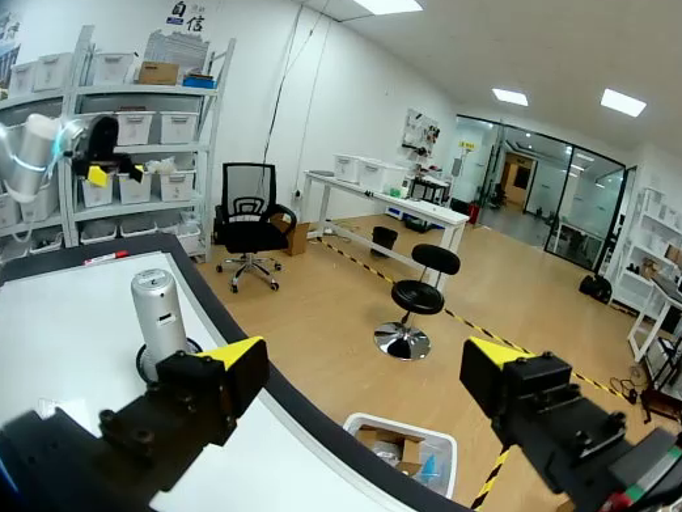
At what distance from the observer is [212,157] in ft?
6.011

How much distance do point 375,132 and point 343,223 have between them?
138.9 centimetres

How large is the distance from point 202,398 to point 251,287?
204.1 cm

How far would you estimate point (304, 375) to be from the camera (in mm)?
1346

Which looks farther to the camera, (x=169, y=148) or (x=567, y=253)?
(x=567, y=253)

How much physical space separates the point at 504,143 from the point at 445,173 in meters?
1.528

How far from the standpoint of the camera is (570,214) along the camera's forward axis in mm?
4251

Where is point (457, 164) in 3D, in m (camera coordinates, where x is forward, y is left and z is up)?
(5.189, -2.430, 1.914)

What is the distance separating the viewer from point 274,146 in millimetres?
2646

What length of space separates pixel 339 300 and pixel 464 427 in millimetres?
1266

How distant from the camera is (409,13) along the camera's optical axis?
2.057 meters

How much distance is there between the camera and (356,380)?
4.472 feet

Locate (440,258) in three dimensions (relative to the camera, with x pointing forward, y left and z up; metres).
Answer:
(1.592, -0.599, -0.019)

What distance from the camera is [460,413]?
117.7 centimetres

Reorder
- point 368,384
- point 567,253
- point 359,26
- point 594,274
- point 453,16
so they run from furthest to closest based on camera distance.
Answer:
point 567,253
point 594,274
point 359,26
point 453,16
point 368,384

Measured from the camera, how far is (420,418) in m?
1.154

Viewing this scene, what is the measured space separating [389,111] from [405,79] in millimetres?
713

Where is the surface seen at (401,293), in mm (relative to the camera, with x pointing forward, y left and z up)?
(1514, -336, -215)

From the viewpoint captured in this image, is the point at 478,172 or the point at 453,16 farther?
the point at 478,172

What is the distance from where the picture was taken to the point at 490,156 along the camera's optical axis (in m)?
4.959

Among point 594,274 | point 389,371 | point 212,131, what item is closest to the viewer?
point 389,371

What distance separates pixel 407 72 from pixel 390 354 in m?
4.178

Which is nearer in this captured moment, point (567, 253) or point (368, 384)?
point (368, 384)
